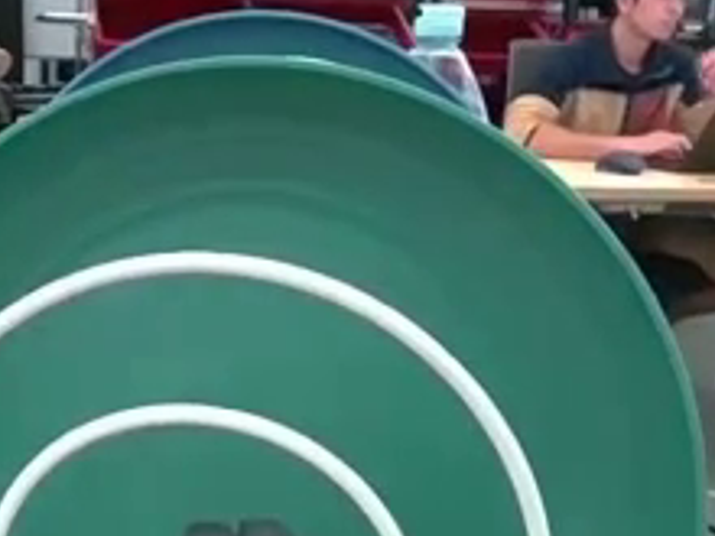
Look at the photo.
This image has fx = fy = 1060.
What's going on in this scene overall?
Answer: A round green object with two white curved rings takes up most of the foreground, and a similar blue edge peeks out behind it. In the background there is a clear bottle with a pale blue-green cap, some red furniture or panels, and a person sitting at a light wooden table with a mouse on it.
How much farther into the scene does the person near (645,63) lie than the spot at (284,164)? Answer in cm.
Answer: About 260.6 centimetres.
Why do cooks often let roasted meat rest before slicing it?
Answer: Resting helps the meat hold on to more of its juices when it is cut.
what depth is the spot at (212,290) at
Answer in cm.
Answer: About 26.7 centimetres.
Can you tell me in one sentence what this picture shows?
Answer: A large round green object with white rings fills most of the view, with a blue one behind it and a person working at a table in the background.
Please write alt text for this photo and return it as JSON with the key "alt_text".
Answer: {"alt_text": "Close view of a round green object with white rings, with a blue rim, a clear bottle and a person at a table behind it"}
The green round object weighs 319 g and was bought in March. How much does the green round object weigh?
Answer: The green round object weighs 319 g.
